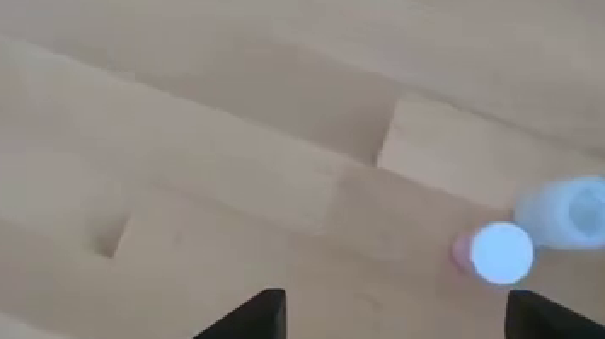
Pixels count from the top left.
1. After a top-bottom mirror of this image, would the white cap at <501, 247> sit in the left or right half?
right
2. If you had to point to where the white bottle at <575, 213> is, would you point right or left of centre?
right
